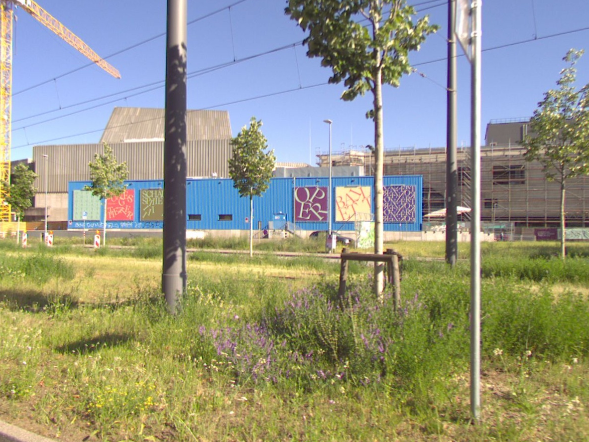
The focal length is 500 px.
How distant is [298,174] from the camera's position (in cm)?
7037

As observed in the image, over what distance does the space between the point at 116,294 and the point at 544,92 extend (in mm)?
12883

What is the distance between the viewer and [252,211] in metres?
65.2

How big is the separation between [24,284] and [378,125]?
982 centimetres

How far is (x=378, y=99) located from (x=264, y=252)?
1739 centimetres

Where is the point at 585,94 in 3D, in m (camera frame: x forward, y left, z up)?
(14.60, -8.01, 3.39)

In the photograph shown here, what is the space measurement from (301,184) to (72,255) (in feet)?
137

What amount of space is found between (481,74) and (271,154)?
18.5 metres

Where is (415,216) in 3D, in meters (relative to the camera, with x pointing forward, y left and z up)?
(62.14, -14.63, 0.51)

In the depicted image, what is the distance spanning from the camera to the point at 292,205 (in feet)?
211

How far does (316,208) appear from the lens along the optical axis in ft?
210

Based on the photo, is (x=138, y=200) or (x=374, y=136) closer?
(x=374, y=136)

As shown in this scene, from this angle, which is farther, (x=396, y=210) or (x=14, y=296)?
(x=396, y=210)

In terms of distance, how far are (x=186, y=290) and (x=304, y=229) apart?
175 ft

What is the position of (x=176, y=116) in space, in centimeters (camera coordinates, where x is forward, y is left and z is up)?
(705, 172, 147)

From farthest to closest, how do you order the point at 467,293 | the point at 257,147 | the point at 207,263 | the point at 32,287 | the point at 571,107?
the point at 257,147 → the point at 207,263 → the point at 571,107 → the point at 32,287 → the point at 467,293

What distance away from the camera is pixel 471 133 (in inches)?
139

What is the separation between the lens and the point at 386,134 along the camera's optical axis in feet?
18.3

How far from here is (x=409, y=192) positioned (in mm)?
62331

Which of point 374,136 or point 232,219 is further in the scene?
point 232,219

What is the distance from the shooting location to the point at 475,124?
358cm

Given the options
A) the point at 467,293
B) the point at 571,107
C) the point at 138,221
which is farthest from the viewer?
the point at 138,221

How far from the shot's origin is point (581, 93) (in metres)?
14.6
